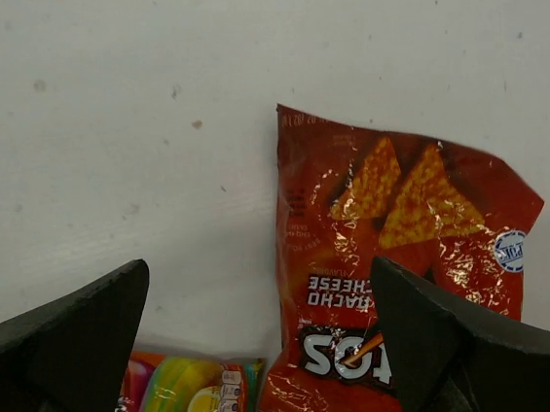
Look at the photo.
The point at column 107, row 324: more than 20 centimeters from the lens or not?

No.

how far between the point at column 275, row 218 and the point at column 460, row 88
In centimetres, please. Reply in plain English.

Approximately 16.3 centimeters.

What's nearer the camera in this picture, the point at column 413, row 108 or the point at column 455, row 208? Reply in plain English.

It's the point at column 455, row 208.

